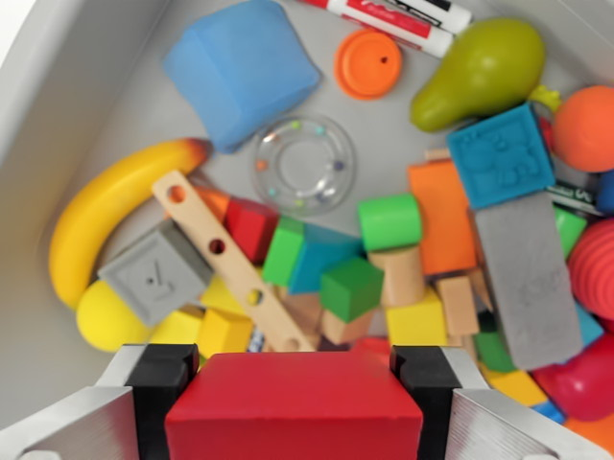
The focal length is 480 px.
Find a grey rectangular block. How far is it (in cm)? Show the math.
Location: (528, 277)
Opposite edges: (509, 201), (547, 364)
Span in the image = sqrt((547 - 509)^2 + (364 - 201)^2) = 167 px
Real span: about 12.7 cm
Depth = focal length * real span / span in the image = 480 * 12.7 / 167 = 36.5 cm
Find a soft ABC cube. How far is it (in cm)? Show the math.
Location: (500, 153)
Opposite edges: (487, 120), (516, 196)
Span in the image = sqrt((516 - 487)^2 + (196 - 120)^2) = 81 px
Real span: about 5.4 cm
Depth = focal length * real span / span in the image = 480 * 5.4 / 81 = 32.0 cm
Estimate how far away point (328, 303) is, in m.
0.383
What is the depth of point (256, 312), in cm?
37.8
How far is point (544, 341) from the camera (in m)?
0.355
